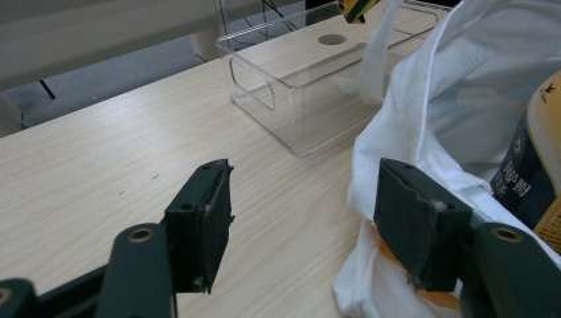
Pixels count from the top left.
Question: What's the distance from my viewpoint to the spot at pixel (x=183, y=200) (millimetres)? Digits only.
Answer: 75

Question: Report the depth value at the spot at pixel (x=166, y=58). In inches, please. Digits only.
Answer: 78.0

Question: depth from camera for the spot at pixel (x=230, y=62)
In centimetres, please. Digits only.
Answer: 31.6

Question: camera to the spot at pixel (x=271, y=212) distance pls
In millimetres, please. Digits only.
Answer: 240

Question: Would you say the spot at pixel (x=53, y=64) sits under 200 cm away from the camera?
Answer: yes

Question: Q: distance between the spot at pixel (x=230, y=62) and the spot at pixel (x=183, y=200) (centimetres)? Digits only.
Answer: 27.0

